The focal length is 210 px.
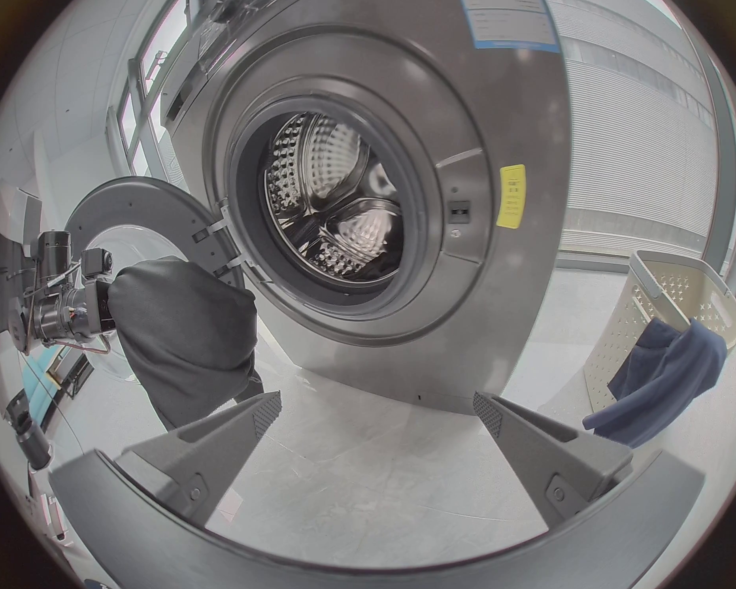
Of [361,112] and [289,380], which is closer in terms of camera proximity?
[361,112]

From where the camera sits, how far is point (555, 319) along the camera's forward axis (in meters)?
0.54

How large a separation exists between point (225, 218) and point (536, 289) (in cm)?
48.4

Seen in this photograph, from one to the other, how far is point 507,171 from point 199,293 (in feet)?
0.91

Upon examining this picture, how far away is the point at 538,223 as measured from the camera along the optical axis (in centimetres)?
13.8

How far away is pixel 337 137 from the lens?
1.407 ft

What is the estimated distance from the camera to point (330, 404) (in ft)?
1.73

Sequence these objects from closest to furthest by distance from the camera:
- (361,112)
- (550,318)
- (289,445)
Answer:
(361,112) < (289,445) < (550,318)

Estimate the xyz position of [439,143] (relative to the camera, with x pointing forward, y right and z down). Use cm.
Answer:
(14.2, 6.0, -12.7)

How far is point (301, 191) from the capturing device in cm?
55.5

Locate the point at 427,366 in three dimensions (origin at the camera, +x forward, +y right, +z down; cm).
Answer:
(33.6, 10.2, 12.4)

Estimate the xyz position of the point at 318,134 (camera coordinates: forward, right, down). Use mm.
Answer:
(447, -132, -421)

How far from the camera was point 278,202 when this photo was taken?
51.2cm

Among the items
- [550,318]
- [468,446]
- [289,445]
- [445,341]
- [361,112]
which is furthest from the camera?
[550,318]

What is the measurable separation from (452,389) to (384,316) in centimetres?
20.9

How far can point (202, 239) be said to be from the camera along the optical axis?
29.6cm

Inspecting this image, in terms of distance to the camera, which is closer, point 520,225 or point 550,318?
point 520,225

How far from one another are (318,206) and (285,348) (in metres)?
0.44

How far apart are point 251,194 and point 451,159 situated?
321mm

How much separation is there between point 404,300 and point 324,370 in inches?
15.83

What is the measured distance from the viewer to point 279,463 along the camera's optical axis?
16.17 inches

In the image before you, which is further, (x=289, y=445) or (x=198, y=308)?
(x=289, y=445)

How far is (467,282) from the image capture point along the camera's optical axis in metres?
0.21
